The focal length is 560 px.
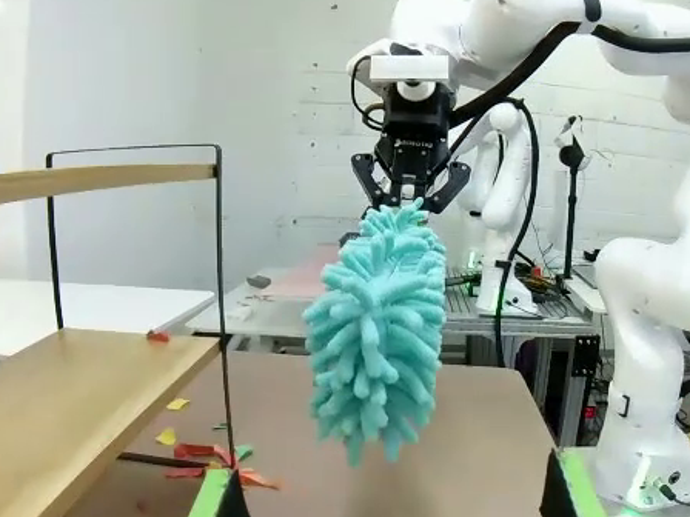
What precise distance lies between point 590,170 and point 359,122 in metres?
1.48

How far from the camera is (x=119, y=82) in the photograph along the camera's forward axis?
92.62 inches

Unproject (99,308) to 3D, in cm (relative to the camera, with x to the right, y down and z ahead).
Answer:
(-60.8, 11.5, 128.5)

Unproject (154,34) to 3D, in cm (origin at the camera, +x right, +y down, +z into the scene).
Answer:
(-98.9, -118.8, 265.4)

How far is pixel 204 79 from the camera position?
3423 millimetres

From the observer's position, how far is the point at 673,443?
700 millimetres

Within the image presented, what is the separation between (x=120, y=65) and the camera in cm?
235.0

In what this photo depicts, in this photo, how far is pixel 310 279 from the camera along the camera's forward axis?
2111 millimetres

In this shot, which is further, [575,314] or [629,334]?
[575,314]

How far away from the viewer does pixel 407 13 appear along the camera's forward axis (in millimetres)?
610

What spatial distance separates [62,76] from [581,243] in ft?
9.90

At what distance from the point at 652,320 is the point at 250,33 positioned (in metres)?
3.23

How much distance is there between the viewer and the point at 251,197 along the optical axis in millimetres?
3558

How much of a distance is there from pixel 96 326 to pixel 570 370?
58.63 inches

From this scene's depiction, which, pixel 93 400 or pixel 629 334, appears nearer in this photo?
pixel 93 400

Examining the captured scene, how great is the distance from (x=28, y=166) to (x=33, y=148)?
73 millimetres

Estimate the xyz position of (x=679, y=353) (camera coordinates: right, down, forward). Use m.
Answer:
(0.490, 0.130, 0.704)

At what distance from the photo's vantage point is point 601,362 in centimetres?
196.6

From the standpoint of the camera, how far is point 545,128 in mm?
3241

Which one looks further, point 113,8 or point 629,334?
point 113,8

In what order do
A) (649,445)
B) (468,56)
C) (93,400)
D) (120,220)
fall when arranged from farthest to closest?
(120,220), (649,445), (468,56), (93,400)

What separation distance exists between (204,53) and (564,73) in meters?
2.28

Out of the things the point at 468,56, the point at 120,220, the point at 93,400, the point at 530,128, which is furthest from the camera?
the point at 120,220
